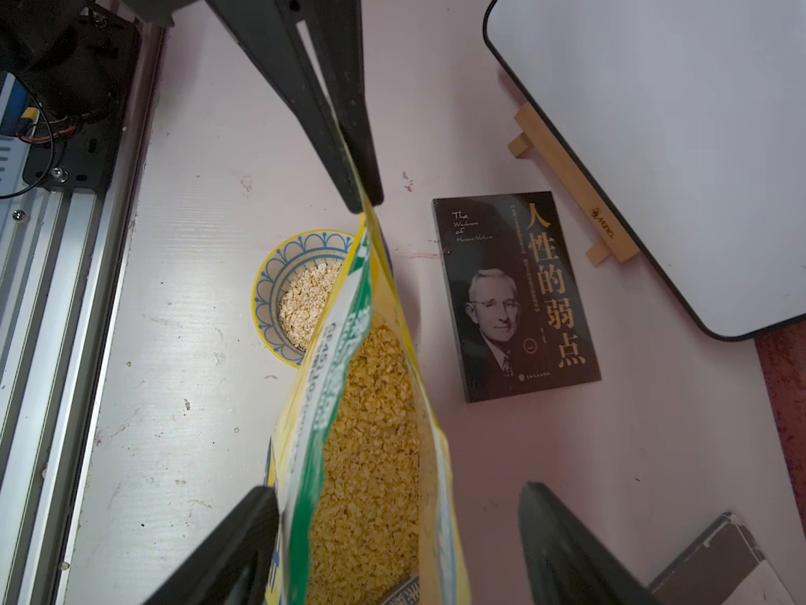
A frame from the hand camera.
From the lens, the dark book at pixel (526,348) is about 0.363 metres away.
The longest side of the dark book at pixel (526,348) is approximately 0.205 metres.
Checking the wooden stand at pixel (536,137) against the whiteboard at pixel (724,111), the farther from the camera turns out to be the wooden stand.
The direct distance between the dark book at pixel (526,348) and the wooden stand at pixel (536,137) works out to 0.216 metres.
